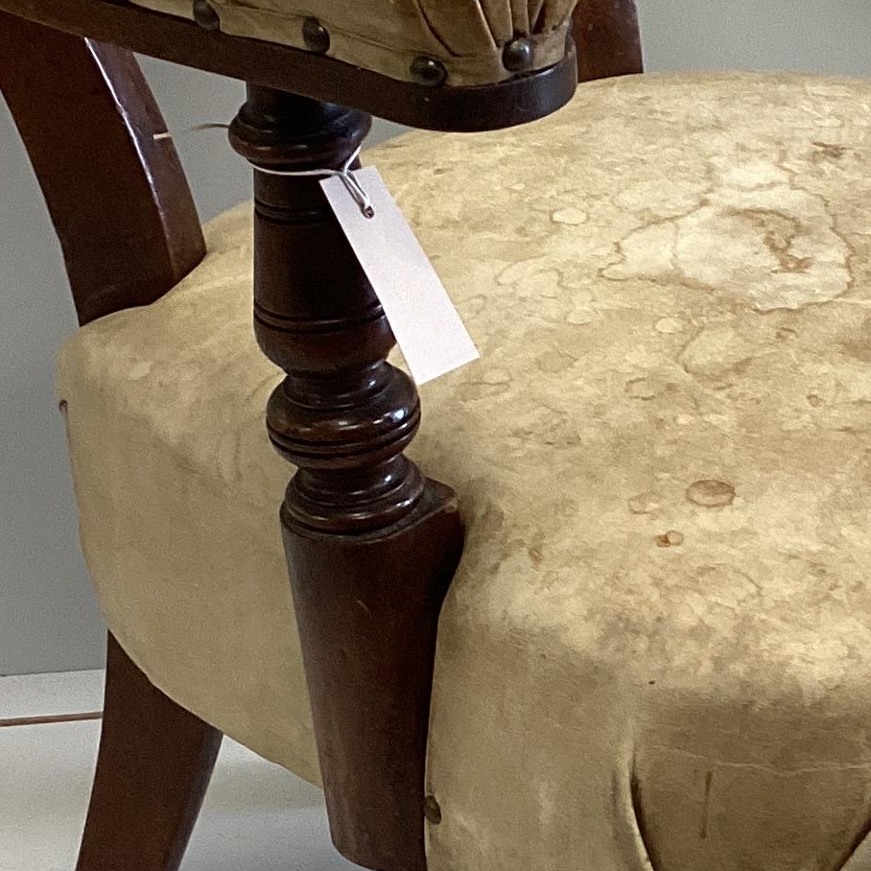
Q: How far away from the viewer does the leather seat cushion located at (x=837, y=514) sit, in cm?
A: Somewhere near 125 centimetres.
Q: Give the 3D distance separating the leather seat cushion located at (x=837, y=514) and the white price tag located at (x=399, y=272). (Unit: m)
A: Approximately 0.18 metres.
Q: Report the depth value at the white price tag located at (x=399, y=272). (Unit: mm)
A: That's 1230 millimetres.
